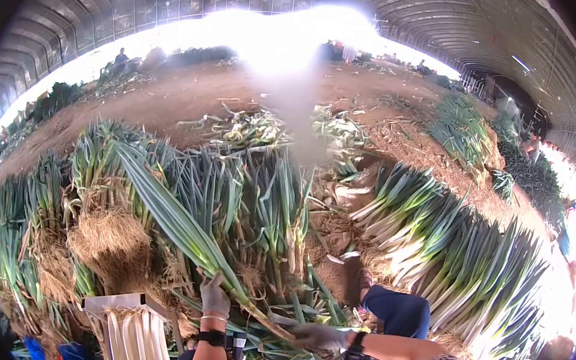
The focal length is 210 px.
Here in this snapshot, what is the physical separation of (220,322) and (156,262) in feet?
1.90

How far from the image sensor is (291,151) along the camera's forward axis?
157.3 centimetres

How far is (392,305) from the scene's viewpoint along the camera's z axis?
537 millimetres

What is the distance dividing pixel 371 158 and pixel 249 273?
1411mm

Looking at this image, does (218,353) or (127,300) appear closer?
(218,353)

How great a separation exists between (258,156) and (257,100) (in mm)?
1438

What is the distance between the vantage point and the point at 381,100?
11.661 ft

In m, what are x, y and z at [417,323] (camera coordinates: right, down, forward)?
(0.346, 0.380, 0.388)

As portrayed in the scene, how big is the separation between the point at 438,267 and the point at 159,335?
1386mm

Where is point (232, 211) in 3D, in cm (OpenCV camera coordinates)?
(-27.4, 15.3, 101.1)

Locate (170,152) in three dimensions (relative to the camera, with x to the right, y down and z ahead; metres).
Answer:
(-0.783, -0.194, 1.261)

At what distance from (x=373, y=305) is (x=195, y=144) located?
5.474ft

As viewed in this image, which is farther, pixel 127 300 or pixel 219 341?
pixel 127 300

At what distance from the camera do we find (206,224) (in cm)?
91.1

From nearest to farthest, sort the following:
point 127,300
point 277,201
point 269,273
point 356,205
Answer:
point 127,300 < point 269,273 < point 277,201 < point 356,205

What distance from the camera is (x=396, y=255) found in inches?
36.76

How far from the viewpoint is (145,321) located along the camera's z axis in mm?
457

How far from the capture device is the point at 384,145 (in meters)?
2.03

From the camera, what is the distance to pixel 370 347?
30.9 cm

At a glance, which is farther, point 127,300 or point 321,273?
point 321,273

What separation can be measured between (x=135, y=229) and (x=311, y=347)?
65.5 cm

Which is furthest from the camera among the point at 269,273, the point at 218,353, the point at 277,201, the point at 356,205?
the point at 356,205

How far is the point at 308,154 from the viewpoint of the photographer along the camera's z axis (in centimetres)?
155.8
